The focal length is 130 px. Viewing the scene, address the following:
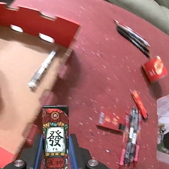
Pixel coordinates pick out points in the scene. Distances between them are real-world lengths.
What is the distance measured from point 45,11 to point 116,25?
9.18 inches

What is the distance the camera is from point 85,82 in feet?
0.981

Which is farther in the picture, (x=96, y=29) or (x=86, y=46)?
(x=96, y=29)

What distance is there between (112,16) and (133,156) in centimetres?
44.1

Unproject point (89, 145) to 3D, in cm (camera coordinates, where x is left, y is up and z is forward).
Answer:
(-1.4, -12.5, 25.1)

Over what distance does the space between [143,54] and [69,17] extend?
26.2 cm

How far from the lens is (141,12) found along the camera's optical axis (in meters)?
0.791

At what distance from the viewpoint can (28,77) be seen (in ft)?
0.856

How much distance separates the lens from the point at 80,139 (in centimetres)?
25.0

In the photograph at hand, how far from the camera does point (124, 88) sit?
32.7 centimetres

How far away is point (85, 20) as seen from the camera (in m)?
0.380

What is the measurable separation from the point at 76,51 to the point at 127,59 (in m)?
0.150

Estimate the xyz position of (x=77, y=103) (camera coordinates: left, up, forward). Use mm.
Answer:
(15, -41, 275)

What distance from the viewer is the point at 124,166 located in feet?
0.843

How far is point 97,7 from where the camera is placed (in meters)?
0.429

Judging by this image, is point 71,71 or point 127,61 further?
point 127,61

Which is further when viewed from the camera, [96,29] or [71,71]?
[96,29]

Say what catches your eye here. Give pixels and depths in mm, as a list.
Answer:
- open cardboard box (7,67): 255 mm
- pen (42,69): 270 mm
- small card pack (55,137): 108 mm
